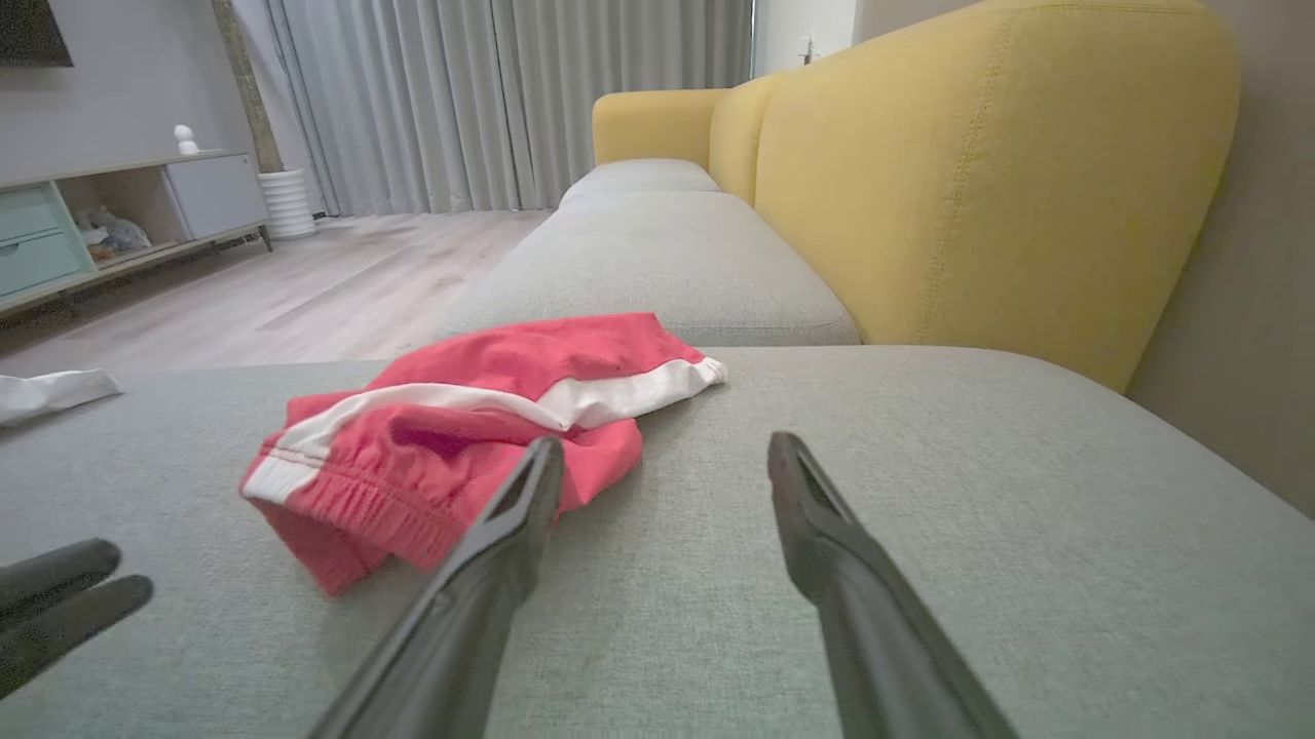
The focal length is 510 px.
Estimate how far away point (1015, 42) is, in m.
0.454
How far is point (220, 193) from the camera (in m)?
2.230
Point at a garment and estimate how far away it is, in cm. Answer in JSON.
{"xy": [461, 432], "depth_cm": 20.2}
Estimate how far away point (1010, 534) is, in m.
0.243
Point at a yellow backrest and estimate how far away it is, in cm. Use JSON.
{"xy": [976, 186], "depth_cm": 50.1}
